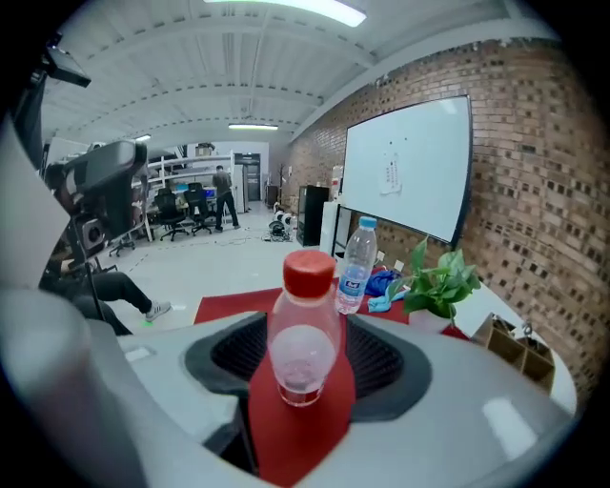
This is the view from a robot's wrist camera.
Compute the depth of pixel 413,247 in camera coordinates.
Depth: 1.17 m.
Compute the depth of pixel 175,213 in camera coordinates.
Depth: 2.63 m.
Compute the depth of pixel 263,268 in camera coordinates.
Depth: 1.88 m.
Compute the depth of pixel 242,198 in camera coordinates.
Depth: 4.93 m.
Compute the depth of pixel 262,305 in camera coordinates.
Depth: 0.38 m.
